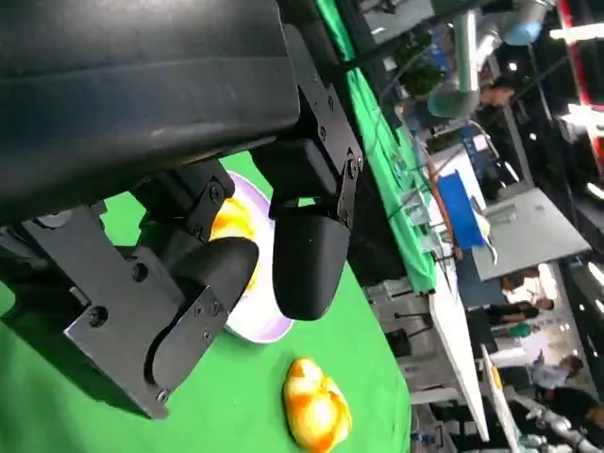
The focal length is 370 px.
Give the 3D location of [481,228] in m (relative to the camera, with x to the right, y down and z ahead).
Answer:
(0.531, 0.003, 1.127)

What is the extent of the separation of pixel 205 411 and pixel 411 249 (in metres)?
0.87

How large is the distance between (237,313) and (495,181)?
451.0 centimetres

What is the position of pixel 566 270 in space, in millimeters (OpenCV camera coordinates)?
(2731, 449, 3870)

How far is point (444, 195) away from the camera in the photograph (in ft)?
3.68

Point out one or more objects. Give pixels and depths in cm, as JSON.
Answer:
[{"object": "plate", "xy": [252, 327], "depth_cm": 39.4}, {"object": "loose roll", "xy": [317, 408], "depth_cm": 39.5}]

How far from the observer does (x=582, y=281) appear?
3.83 meters

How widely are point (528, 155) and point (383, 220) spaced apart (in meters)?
4.01

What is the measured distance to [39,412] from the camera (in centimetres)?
20.4

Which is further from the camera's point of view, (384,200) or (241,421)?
(384,200)

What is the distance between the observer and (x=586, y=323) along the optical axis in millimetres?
3808

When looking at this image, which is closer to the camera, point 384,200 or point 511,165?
point 384,200

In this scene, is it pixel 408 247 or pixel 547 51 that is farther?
pixel 547 51

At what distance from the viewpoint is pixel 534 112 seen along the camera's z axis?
4075 mm

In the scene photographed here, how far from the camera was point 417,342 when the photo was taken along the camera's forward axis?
9.641 feet

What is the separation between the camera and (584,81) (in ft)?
12.47

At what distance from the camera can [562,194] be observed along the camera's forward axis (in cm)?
423.0

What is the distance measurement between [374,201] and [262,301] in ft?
2.29
